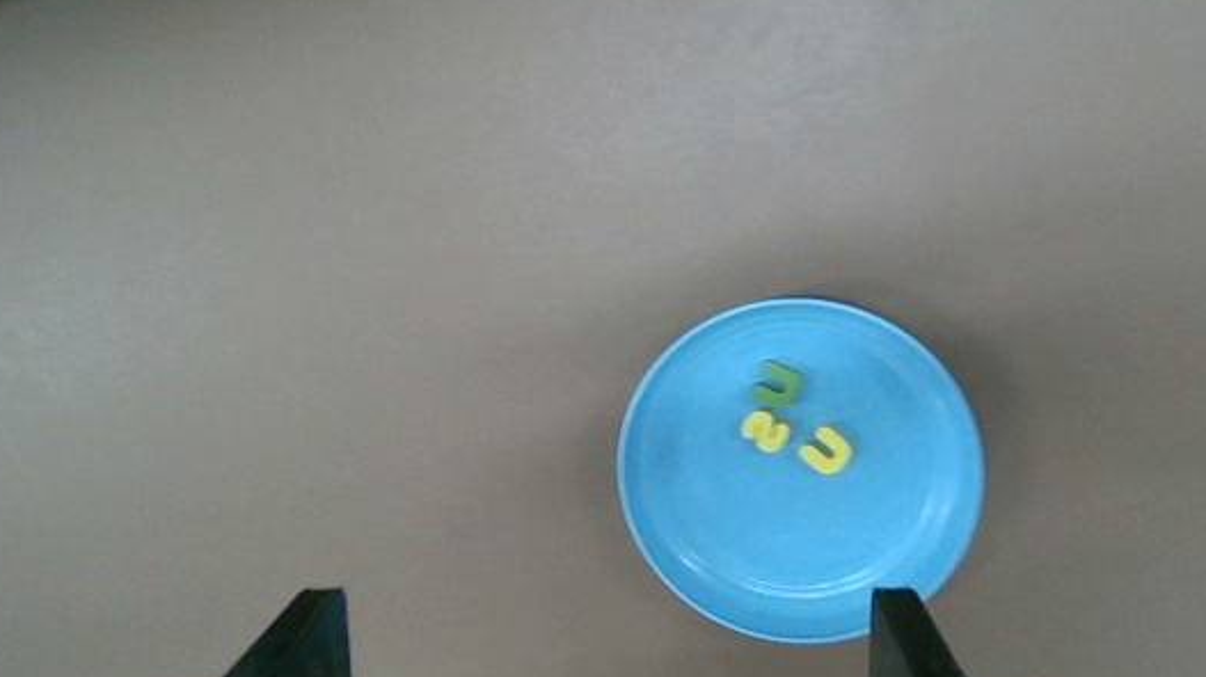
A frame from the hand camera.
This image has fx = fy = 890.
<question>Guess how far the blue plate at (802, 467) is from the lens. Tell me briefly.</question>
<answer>Roughly 0.502 meters from the viewpoint.</answer>
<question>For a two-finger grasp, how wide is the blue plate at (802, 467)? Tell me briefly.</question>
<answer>Close to 0.197 meters.</answer>
